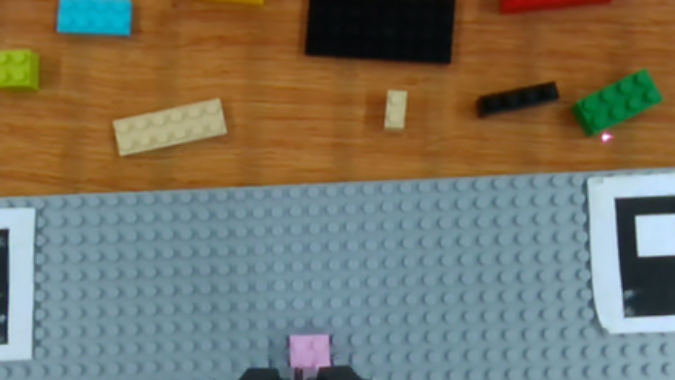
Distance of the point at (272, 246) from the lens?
The picture puts the point at (272, 246) at a depth of 30.1 cm.
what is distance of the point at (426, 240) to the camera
Relative to the camera, the point at (426, 240) sits at a depth of 30.1 cm.
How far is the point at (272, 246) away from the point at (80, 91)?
The real-world distance between the point at (272, 246) and the point at (80, 91) is approximately 11.3 cm.
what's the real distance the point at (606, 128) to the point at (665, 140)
The point at (665, 140) lies at a distance from the point at (606, 128) of about 2.9 cm.
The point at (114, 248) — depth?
Measured from the camera, the point at (114, 248) is 30.2 cm away.
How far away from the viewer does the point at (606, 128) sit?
The point at (606, 128) has a depth from the camera of 29.9 cm.
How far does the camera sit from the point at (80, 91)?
The camera sees the point at (80, 91) at a depth of 31.1 cm.
